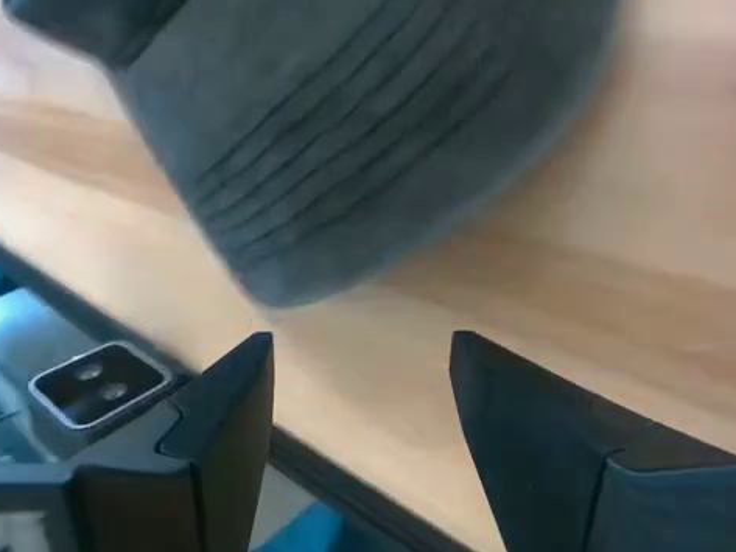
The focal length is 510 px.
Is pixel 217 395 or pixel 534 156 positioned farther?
pixel 534 156

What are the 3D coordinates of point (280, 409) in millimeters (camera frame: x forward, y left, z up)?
(189, 33, -50)

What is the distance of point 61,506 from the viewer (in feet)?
0.111

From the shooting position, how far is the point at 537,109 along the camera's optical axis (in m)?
0.113

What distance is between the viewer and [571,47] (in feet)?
0.353

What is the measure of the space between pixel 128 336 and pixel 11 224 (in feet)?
0.412

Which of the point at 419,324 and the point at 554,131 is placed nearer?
the point at 554,131

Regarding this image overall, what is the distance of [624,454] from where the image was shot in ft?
0.208

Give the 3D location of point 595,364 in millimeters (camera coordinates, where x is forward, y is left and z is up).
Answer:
(123, -53, -21)

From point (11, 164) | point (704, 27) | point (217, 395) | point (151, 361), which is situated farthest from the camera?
point (11, 164)

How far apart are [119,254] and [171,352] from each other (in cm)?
5.3

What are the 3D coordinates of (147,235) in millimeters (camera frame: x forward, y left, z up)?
(210, 95, 17)

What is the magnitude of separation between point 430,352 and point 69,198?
20.0cm

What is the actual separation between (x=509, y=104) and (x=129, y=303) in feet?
0.631

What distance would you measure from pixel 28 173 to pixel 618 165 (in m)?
0.280

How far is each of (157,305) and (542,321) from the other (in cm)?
16.3

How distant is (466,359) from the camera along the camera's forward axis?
10.5 cm

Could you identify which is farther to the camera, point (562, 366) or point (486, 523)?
point (486, 523)

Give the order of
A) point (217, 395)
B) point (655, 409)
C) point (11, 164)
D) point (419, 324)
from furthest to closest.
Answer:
point (11, 164) → point (419, 324) → point (655, 409) → point (217, 395)

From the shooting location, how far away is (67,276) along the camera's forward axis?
0.260 metres

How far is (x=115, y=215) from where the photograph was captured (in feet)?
0.724

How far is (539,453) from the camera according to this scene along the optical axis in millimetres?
78

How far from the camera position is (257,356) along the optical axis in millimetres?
89
